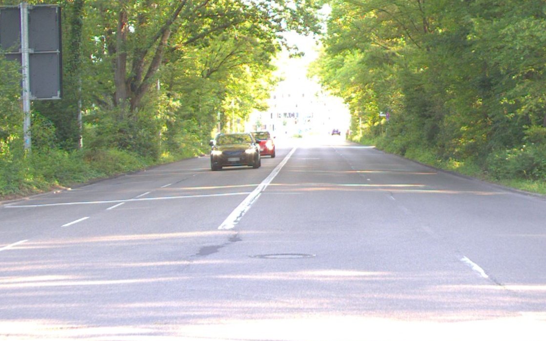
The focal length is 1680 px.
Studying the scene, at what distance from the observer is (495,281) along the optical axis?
1648cm

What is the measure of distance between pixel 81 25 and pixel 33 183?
23379mm

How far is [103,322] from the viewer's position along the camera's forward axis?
545 inches

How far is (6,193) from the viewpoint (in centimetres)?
4180

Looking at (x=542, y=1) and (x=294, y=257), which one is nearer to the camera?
(x=294, y=257)

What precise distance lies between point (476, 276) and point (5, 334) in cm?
553

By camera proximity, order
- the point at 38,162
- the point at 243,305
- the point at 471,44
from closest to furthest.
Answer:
the point at 243,305, the point at 38,162, the point at 471,44

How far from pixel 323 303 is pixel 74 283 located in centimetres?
362

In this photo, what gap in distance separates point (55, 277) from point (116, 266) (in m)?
1.23

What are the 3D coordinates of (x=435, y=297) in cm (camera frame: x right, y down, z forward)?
(146, 114, 1505)

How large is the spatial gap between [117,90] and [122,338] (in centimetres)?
5791

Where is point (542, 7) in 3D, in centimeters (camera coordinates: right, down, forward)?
(684, -413, 4241)

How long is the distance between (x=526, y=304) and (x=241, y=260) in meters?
5.39

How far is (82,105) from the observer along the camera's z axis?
200 ft

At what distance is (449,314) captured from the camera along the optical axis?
13808 millimetres

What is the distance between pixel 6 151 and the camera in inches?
1728

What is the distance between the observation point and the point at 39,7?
5405 centimetres

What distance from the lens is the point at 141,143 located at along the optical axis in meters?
78.4

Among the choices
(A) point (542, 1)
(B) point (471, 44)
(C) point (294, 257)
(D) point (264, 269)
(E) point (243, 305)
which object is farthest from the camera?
(B) point (471, 44)

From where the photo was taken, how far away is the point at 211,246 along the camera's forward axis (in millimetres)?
21957

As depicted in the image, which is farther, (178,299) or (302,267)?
(302,267)

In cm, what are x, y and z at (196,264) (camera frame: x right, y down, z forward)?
(-85, 104, 1874)

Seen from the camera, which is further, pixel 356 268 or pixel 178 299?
pixel 356 268
